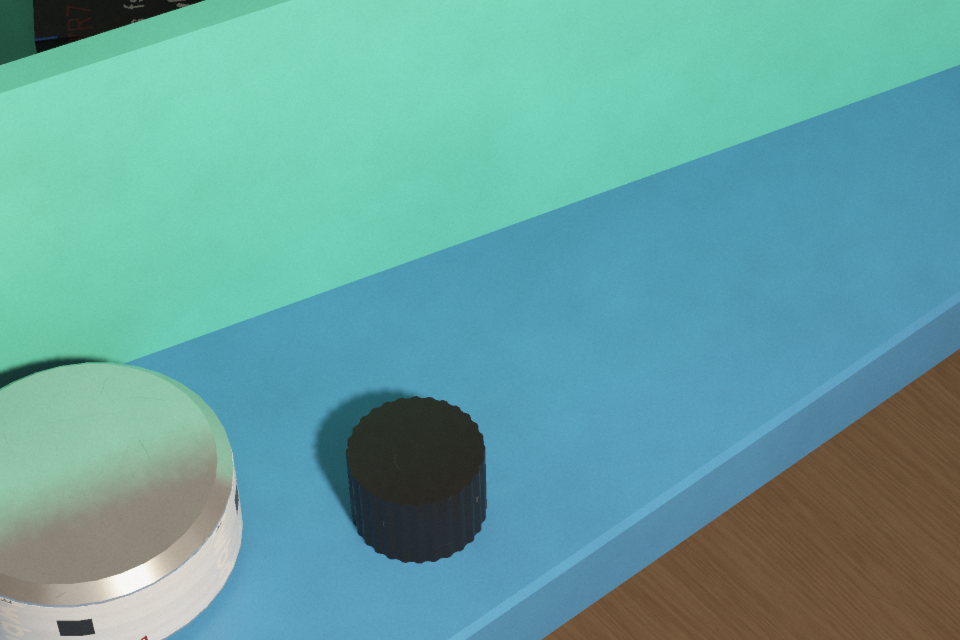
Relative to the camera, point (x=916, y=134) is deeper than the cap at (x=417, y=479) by 12.6 cm.
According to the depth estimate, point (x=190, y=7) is 65.4 cm from the camera.
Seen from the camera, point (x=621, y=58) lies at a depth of 73.2 cm.
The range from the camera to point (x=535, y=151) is 74.4 cm.
